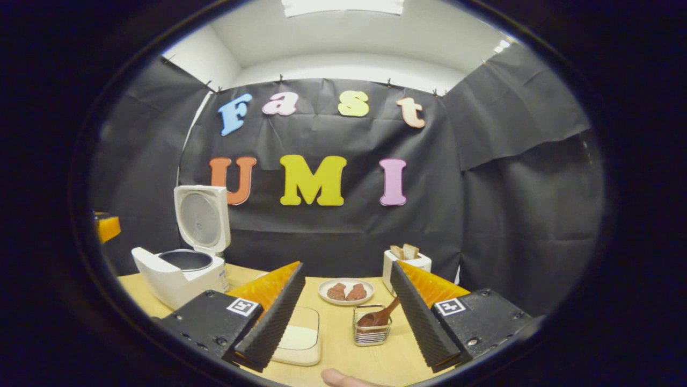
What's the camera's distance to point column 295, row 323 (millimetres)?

336 mm

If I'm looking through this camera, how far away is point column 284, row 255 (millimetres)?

870 mm

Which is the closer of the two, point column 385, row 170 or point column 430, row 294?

point column 430, row 294

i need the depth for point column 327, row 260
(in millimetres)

886 mm

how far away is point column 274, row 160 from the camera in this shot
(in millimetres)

885 mm

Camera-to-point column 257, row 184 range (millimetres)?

860 mm

